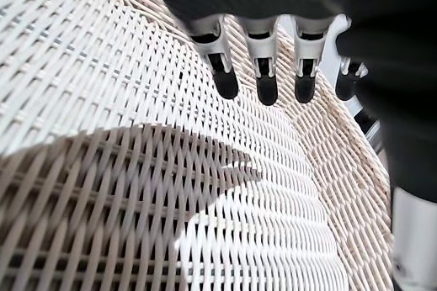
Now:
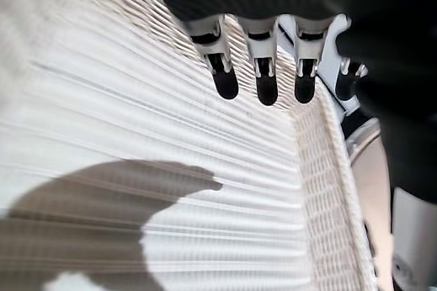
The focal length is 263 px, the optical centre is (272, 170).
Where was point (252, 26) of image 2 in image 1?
on the gripper
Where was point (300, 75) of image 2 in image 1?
on the gripper
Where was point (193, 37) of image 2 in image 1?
on the gripper
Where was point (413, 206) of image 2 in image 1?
on the gripper
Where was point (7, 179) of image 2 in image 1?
out of view
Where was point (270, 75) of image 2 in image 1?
on the gripper
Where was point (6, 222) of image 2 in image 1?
out of view
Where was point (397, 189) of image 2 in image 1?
on the gripper
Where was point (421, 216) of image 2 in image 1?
on the gripper
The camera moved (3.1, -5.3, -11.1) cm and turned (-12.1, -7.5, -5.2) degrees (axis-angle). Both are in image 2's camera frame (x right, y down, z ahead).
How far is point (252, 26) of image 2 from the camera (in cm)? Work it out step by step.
Match in image 1: it moves with the camera, so can't triangulate
Depth ≈ 10.5 cm
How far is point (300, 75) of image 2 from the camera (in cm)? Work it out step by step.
Match in image 1: it moves with the camera, so can't triangulate
Depth ≈ 15.0 cm
